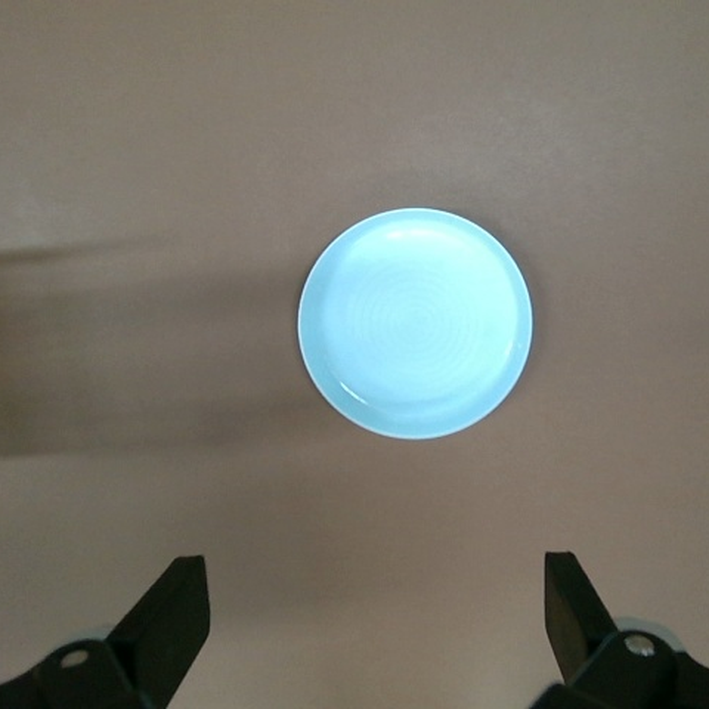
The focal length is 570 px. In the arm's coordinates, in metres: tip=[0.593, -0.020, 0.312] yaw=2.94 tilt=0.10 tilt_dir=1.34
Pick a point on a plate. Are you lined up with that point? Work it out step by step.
Plate: pixel (415, 324)
Going straight down, the gripper lands at: (398, 345)
Error right in the picture ≈ 0.015 m
Error up in the picture ≈ 0.017 m
Picture right, in the arm's axes = (cos(yaw), sin(yaw)) = (cos(2.94), sin(2.94)) = (-0.980, 0.200)
Picture up, in the arm's axes = (-sin(yaw), cos(yaw)) = (-0.200, -0.980)
Move = error right × picture right + error up × picture up = 0.015 × (-0.980, 0.200) + 0.017 × (-0.200, -0.980) = (-0.018, -0.014) m
Goal = tip + move = (0.593, -0.020) + (-0.018, -0.014) = (0.575, -0.034) m
Length of the move = √((-0.018)² + (-0.014)²) = 0.023 m
Lined up (within 0.02 m)? 0.023 ≥ 0.02, so no
